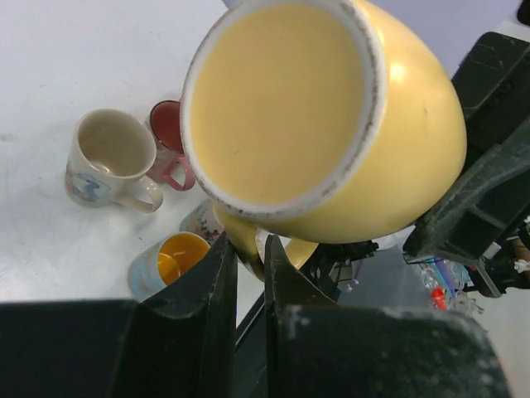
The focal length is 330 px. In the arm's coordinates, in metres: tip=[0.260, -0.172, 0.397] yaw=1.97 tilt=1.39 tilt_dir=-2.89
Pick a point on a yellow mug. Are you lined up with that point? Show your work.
Yellow mug: pixel (323, 128)
Spot straight below the gripper: (85, 315)
Gap right in the picture: about -0.025 m, ignoring height (the point only appears right of the landing spot because of the viewpoint)
Gap up in the picture: about 0.007 m
Picture right, in the arm's axes = (cos(yaw), sin(yaw)) = (cos(1.97), sin(1.97)) = (-0.389, 0.921)
Picture up, in the arm's axes = (-sin(yaw), cos(yaw)) = (-0.921, -0.389)
Move = gap right * picture right + gap up * picture up = -0.025 * (-0.389, 0.921) + 0.007 * (-0.921, -0.389) = (0.003, -0.026) m
New position = tip + move = (0.260, -0.172) + (0.003, -0.026) = (0.263, -0.198) m
Distance to move = sqrt(0.003^2 + (-0.026)^2) = 0.026 m
Lined up (within 0.02 m)? 0.026 >= 0.02, so no
